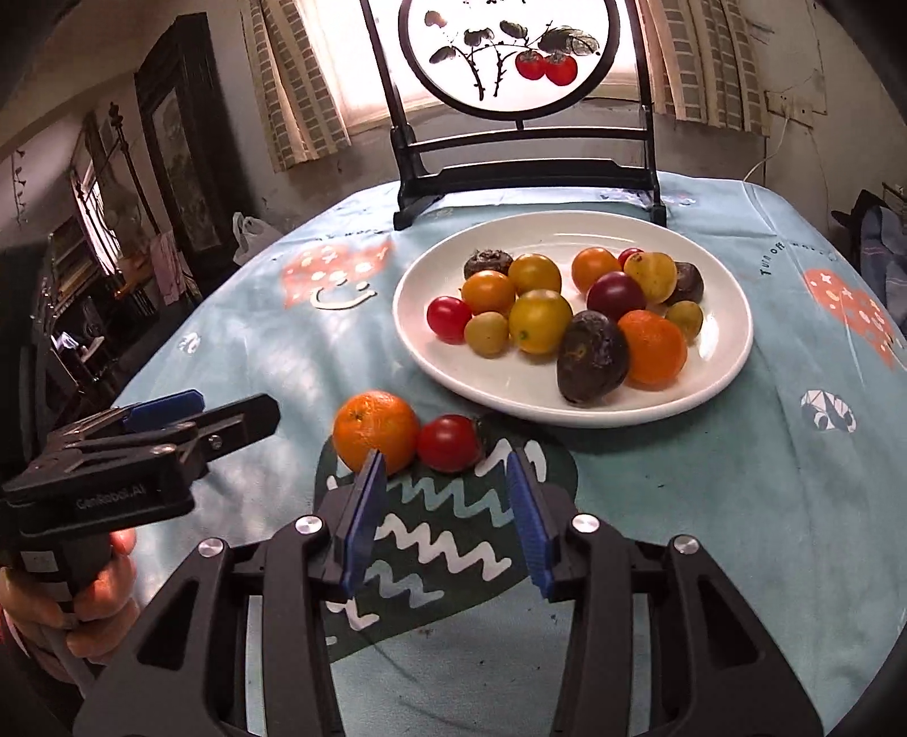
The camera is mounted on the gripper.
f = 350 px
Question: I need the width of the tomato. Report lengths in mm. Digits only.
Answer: 32

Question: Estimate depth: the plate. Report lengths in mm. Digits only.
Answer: 136

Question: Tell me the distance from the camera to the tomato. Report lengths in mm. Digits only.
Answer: 161

